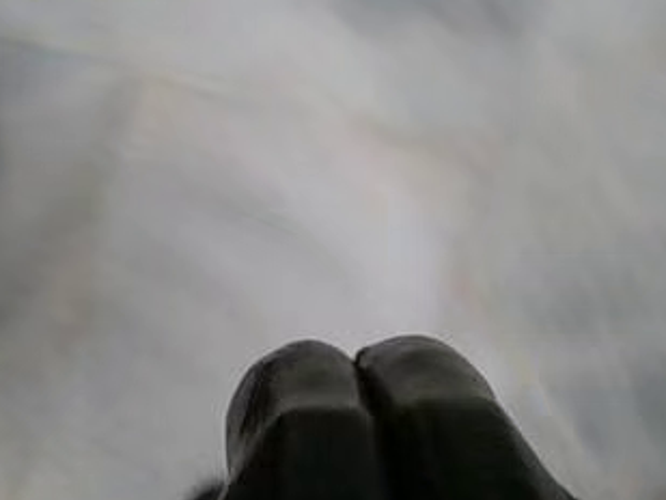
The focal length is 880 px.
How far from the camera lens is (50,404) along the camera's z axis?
0.622 m

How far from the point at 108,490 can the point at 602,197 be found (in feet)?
1.403

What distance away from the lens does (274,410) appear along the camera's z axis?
0.241 ft

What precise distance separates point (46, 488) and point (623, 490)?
41.0cm

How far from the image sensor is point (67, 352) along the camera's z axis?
63.0cm

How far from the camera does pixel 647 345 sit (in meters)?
0.648

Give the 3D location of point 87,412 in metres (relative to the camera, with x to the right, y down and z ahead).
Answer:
(-0.182, 0.120, 0.619)

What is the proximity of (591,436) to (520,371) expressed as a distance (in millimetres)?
65

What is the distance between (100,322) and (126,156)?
0.136 meters

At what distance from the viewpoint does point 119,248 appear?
2.126 feet

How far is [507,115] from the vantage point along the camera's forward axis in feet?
2.282

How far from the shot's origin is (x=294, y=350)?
0.092 m

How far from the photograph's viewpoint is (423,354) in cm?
8.7

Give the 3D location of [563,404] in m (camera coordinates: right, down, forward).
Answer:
(0.161, 0.110, 0.629)

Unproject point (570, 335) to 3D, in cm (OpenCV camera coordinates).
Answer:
(16.9, 6.2, 64.5)

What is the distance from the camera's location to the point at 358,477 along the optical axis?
0.065 m

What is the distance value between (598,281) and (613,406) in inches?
3.61
